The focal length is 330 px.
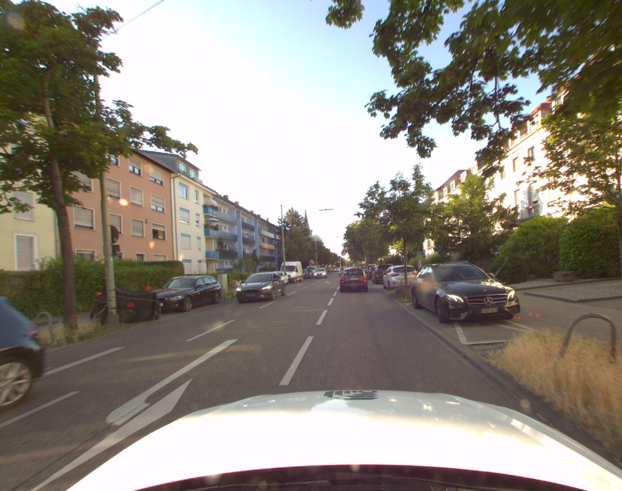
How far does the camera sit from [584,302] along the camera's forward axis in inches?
351

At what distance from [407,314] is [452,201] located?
1707cm

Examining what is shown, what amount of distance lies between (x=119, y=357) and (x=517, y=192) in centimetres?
2982

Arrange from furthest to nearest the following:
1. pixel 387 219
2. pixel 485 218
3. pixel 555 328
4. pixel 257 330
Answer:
pixel 485 218 > pixel 387 219 > pixel 257 330 > pixel 555 328

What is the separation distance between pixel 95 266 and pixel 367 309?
12.7 metres

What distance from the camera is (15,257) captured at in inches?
796

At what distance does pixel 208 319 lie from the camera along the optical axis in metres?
11.3

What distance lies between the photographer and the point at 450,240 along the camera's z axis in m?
23.8

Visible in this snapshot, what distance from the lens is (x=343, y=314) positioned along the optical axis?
10.2m

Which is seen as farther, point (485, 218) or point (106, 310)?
point (485, 218)

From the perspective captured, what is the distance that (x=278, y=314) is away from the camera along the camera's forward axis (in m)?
11.0

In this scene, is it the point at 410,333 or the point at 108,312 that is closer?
the point at 410,333

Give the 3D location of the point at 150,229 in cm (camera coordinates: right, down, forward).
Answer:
(-1490, -141, 3282)

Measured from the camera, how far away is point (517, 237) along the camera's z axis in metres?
17.2

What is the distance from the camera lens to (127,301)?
1141 cm

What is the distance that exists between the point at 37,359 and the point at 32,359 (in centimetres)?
5

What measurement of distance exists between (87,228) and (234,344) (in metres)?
23.9

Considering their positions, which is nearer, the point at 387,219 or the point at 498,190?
the point at 387,219

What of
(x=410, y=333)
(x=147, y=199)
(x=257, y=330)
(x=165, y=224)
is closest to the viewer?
(x=410, y=333)

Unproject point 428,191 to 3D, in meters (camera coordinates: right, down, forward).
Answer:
(5.86, -2.61, 15.77)

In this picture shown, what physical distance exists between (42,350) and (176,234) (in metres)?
34.2

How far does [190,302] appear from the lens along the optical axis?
14238mm

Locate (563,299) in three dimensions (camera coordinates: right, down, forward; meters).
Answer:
(8.21, 1.73, 9.70)
